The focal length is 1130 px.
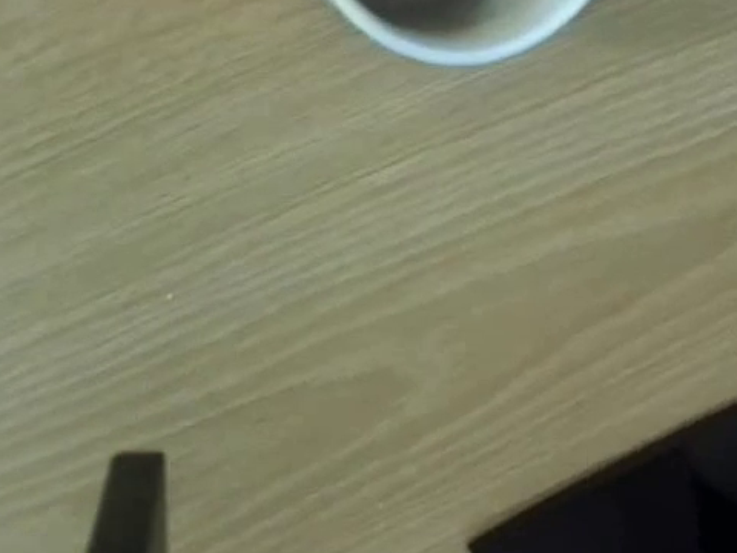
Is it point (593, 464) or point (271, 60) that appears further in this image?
point (593, 464)

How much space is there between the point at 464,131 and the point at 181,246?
4.72 inches

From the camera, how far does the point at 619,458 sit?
1.642ft

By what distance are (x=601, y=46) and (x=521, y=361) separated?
130mm

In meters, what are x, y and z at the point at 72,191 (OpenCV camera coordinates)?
(-0.112, -0.032, 0.422)

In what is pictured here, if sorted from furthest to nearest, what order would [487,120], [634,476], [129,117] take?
[634,476] → [487,120] → [129,117]

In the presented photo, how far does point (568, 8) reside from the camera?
340 millimetres

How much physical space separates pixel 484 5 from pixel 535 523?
22.3cm

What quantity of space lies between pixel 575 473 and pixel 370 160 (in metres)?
0.167

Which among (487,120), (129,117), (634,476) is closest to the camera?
(129,117)

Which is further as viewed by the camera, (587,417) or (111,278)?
(587,417)

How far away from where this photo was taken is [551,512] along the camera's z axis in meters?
0.488

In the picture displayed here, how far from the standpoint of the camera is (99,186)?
1.391ft

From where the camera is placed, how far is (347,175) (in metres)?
0.446

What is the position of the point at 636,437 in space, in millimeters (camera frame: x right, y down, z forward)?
(116, 71, 501)

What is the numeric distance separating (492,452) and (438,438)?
25mm

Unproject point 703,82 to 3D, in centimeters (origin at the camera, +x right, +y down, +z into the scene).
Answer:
(13.3, -7.7, 47.3)

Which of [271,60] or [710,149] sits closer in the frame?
[271,60]

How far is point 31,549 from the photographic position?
0.447 m

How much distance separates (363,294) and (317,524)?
10.2 cm

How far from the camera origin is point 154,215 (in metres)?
0.431

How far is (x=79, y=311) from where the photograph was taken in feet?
1.417

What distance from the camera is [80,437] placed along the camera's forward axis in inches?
17.42
